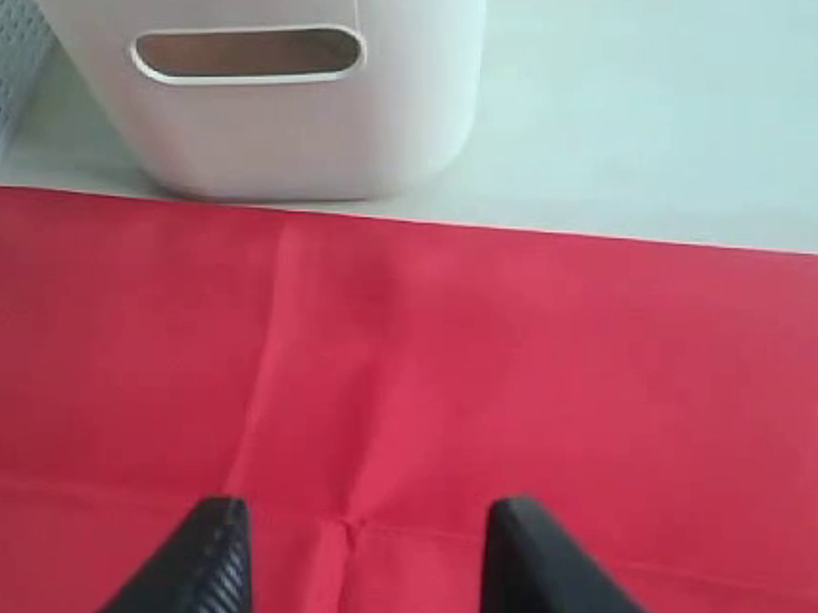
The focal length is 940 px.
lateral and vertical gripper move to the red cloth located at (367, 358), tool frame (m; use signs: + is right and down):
(0.003, 0.077)
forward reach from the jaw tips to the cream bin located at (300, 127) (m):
0.263
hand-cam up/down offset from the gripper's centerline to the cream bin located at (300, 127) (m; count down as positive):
-0.011
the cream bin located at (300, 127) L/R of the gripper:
left
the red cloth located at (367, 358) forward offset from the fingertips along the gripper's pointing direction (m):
0.243
